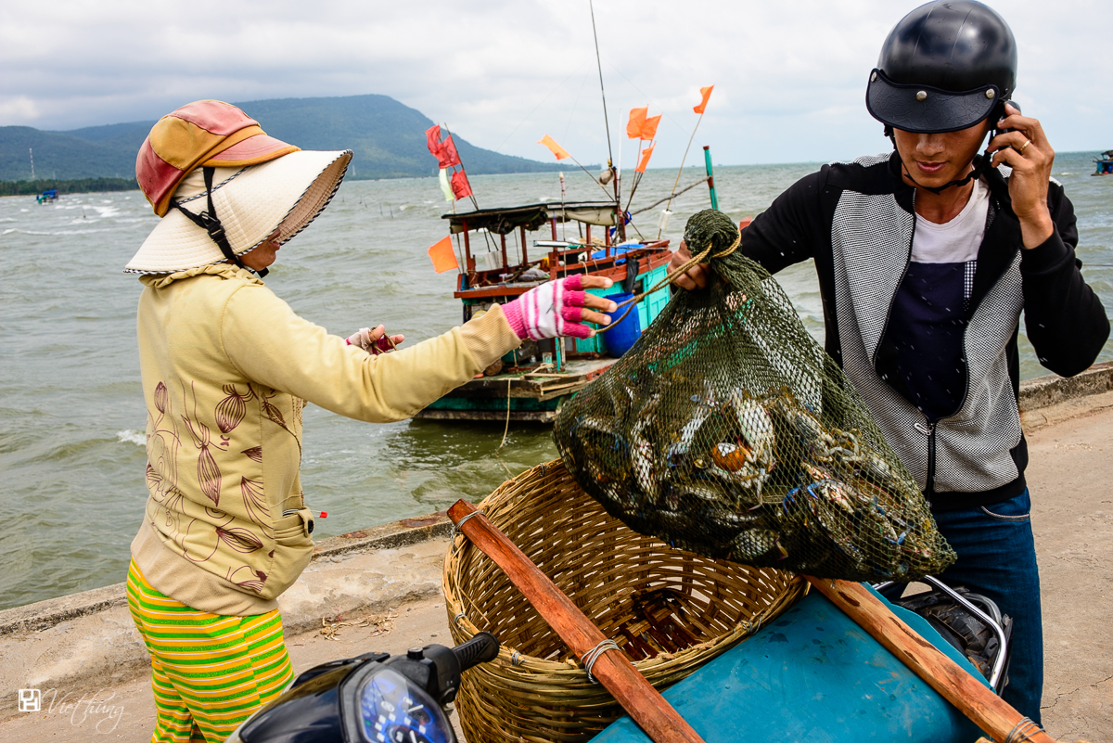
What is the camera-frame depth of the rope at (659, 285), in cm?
157.0
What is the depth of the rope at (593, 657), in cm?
133.6
